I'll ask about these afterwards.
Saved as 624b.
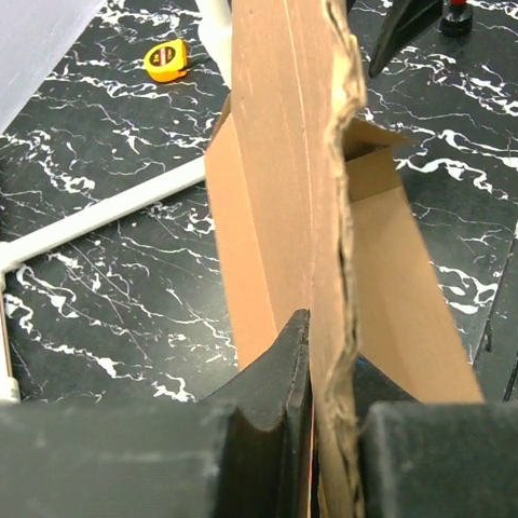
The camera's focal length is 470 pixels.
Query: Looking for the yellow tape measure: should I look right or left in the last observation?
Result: left
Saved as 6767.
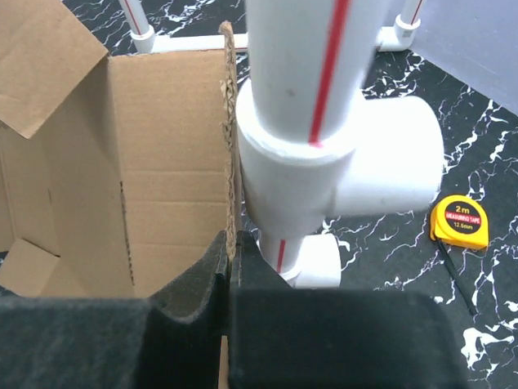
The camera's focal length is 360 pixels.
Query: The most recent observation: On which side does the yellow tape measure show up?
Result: right
